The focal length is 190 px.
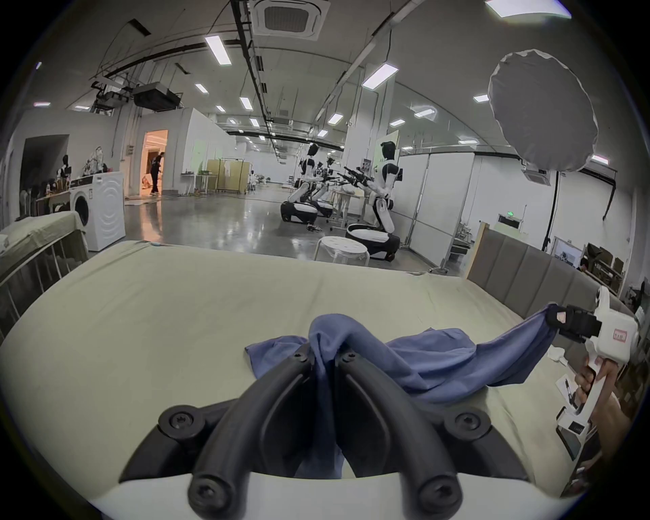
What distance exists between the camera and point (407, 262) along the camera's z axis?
8.607 feet

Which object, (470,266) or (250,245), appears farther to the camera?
(250,245)

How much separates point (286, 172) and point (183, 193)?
387.5 centimetres

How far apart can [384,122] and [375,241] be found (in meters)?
4.819

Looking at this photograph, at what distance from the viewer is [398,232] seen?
357.1 centimetres

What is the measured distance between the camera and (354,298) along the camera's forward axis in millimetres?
601

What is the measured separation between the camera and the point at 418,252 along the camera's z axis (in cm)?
297.6

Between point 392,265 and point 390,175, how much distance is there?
1120 mm

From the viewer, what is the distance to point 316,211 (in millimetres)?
3577

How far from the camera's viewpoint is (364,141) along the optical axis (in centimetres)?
494.2

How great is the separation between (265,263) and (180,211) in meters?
4.141

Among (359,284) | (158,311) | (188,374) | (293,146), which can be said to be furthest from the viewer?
(293,146)

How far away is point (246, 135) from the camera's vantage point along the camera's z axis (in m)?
6.095

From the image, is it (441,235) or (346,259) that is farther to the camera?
(441,235)

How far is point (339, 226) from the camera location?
399.0 centimetres

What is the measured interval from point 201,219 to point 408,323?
370.3cm

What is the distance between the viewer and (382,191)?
2.112 metres

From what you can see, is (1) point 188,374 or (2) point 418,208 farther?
(2) point 418,208

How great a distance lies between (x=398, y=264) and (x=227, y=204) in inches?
173.91

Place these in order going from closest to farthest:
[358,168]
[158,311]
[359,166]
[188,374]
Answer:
1. [188,374]
2. [158,311]
3. [358,168]
4. [359,166]

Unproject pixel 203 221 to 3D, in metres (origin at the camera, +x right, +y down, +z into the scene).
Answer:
(-2.173, -0.697, 2.969)

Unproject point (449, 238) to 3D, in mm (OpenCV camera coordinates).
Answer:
(1738, -312, 2327)

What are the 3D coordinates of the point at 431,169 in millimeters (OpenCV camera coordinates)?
(1779, -1520, 2668)
